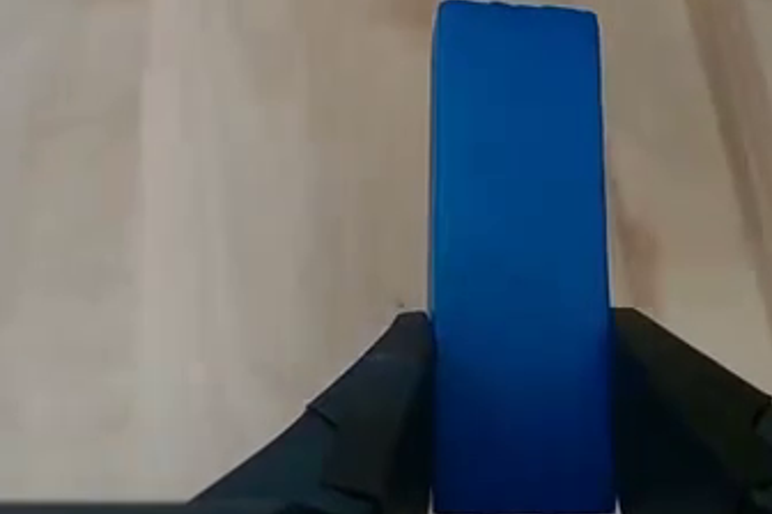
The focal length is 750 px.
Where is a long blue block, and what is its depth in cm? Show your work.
Position in the image: (520, 292)
Edge pixels: (513, 6), (525, 513)
Size in the image = √((525 − 513)² + (513 − 6)²) = 507 px
Real size ≈ 6.8 cm
Distance = focal length × real size / size in the image = 750 × 6.8 / 507 = 10.1 cm
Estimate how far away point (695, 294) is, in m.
0.230
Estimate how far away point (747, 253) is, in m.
0.241
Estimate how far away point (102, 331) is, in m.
0.185
